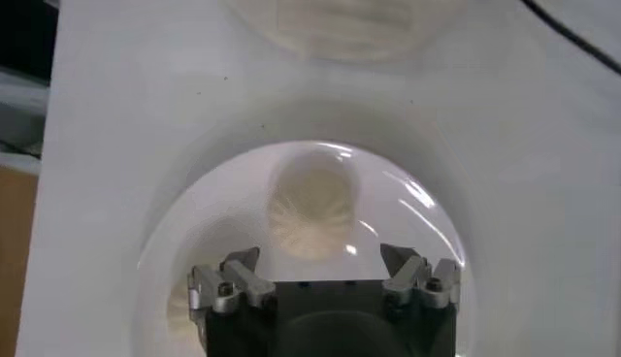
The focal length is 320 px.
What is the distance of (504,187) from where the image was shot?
33.6cm

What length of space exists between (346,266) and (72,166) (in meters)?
0.280

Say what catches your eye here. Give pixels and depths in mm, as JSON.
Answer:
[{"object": "baozi", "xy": [310, 209], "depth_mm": 280}]

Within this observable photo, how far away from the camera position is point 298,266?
1.020ft

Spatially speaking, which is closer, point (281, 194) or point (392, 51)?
point (281, 194)

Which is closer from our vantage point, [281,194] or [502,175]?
[281,194]

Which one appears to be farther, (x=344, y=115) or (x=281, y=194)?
(x=344, y=115)

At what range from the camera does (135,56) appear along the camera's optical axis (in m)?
0.310

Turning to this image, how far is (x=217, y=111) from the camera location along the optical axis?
1.033 ft

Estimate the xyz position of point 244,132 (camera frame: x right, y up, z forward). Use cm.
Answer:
(-6.8, 5.1, 31.6)

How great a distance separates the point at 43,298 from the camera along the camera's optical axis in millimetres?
293

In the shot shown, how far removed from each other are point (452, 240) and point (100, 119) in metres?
0.357

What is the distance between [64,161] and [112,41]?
125mm

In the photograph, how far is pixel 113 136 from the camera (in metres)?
0.305

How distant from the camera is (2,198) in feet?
3.231

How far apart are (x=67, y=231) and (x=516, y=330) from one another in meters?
0.458

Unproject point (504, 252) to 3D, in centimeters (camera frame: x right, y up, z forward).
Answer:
(20.1, -7.2, 33.3)

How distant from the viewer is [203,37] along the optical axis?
0.316m
